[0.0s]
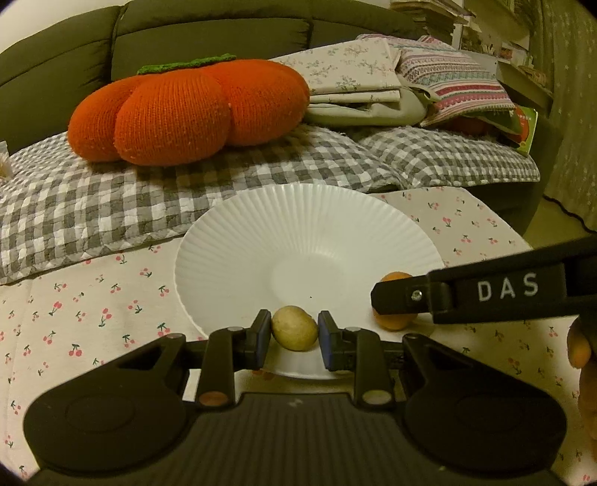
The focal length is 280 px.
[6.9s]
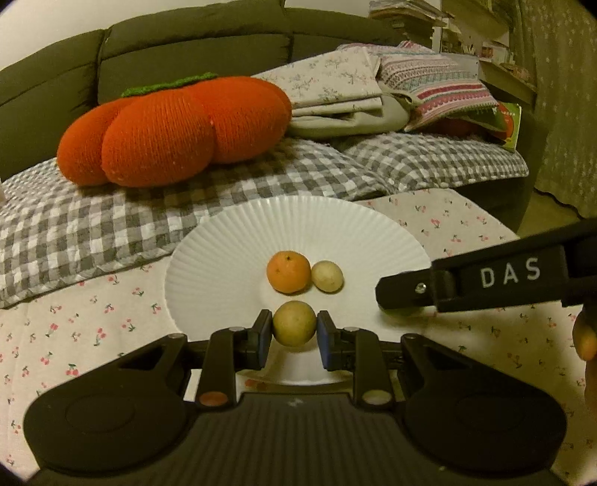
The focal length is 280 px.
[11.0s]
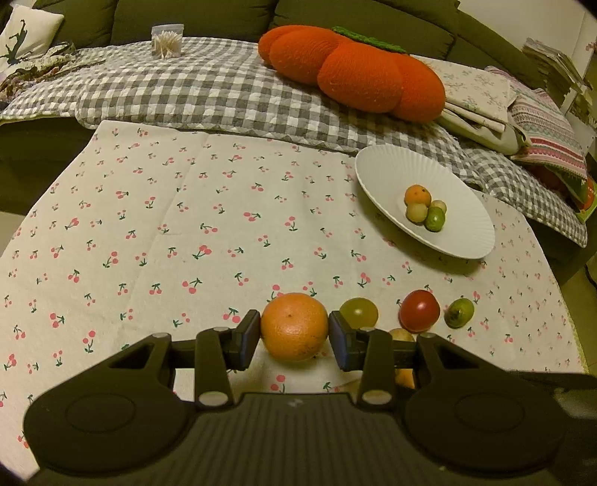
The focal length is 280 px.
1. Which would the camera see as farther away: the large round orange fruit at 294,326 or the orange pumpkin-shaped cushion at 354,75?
the orange pumpkin-shaped cushion
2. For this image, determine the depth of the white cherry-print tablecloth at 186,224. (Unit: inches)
10.2 inches
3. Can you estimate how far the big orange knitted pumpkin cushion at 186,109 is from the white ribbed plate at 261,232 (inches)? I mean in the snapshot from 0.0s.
5.7 inches
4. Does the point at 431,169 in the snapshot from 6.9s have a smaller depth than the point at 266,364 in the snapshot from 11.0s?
no
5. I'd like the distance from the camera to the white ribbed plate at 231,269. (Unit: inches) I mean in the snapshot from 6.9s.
9.4 inches
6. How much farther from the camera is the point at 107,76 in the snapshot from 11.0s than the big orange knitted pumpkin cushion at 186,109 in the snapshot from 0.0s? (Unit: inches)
3.8 inches
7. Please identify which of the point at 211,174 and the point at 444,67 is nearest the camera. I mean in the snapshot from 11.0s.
the point at 211,174
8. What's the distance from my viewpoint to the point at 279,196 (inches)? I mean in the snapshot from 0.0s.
11.2 inches
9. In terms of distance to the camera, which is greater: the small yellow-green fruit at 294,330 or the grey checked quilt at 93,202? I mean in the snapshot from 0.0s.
the grey checked quilt
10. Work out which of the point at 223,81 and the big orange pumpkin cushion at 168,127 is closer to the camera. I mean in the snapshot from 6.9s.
the big orange pumpkin cushion at 168,127
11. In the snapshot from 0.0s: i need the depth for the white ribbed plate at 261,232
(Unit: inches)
10.3 inches
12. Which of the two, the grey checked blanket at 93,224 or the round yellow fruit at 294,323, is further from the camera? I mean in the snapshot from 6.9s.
the grey checked blanket
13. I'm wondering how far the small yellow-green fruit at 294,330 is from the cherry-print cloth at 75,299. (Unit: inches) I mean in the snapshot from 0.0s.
8.6 inches
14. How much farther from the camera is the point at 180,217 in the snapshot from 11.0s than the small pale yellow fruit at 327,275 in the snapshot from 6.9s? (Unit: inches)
1.4 inches
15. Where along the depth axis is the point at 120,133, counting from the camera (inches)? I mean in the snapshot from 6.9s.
8.8 inches
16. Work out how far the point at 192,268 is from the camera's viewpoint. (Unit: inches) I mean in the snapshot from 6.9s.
8.6 inches
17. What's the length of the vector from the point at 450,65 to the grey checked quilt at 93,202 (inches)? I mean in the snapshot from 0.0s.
28.9 inches
